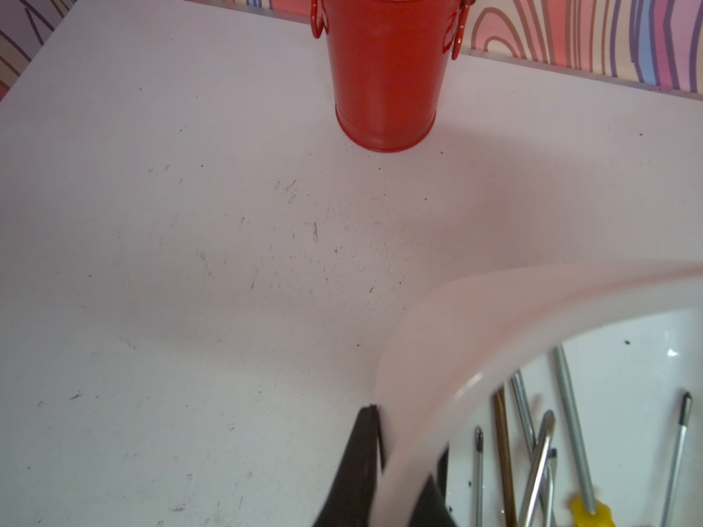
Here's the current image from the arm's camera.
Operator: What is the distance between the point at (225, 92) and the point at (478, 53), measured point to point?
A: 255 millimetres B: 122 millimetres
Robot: A
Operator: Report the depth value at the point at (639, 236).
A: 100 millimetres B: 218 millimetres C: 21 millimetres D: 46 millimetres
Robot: B
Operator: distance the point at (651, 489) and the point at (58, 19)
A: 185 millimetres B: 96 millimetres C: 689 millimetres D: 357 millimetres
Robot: C
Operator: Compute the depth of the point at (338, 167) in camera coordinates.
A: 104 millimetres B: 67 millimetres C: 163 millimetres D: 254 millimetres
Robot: D
